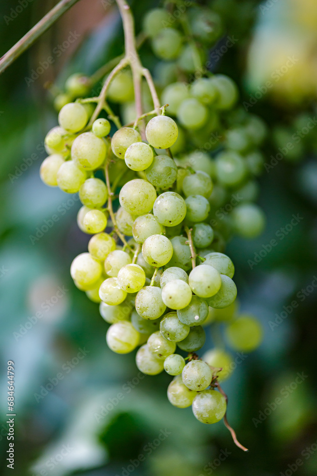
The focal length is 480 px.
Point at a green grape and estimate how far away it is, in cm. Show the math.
Pixel: (89, 151)
Edges: (82, 133), (95, 169)
Apparent span = √((95 − 82)² + (169 − 133)²) = 38 px
Physical span ≈ 1.6 cm
Depth = focal length × physical span ÷ apparent span = 480 × 1.6 ÷ 38 = 20.2 cm
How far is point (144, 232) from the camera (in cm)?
19.4
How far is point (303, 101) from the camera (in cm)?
28.6
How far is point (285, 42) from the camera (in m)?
0.249
